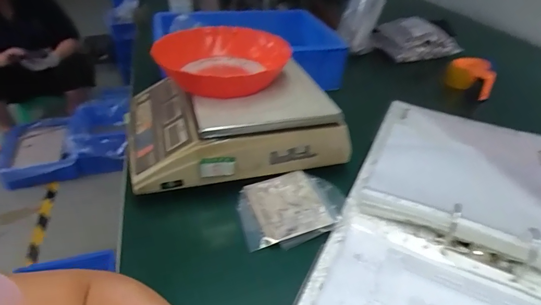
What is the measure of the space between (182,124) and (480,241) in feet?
1.37

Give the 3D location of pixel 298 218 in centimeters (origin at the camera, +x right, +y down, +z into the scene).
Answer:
(3.8, 8.7, 47.0)

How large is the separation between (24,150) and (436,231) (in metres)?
1.50

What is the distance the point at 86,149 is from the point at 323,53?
3.360 feet

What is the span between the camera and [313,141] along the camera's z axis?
516 mm

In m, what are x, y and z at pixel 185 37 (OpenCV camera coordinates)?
(-0.145, -0.195, 0.601)

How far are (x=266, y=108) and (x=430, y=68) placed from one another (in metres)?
0.69

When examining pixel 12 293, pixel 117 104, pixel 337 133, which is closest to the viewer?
pixel 12 293

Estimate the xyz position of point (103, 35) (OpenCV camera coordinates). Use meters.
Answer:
(-0.854, -0.598, 1.808)

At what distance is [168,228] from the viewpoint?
52.9 centimetres

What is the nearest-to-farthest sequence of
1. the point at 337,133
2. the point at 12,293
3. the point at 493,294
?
the point at 12,293
the point at 493,294
the point at 337,133

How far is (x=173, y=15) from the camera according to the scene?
781 mm

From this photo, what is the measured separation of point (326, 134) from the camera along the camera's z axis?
51.4 centimetres

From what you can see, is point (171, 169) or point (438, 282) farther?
point (171, 169)

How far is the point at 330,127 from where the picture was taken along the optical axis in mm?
511

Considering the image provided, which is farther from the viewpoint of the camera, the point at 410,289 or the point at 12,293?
the point at 410,289

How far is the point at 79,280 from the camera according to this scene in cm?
27.4

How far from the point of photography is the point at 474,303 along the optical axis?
0.39 m

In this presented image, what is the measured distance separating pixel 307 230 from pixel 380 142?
0.804 ft

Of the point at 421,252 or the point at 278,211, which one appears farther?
the point at 278,211

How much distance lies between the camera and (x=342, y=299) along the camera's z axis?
1.249ft

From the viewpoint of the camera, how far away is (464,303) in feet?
1.26

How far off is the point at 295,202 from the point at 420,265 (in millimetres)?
173
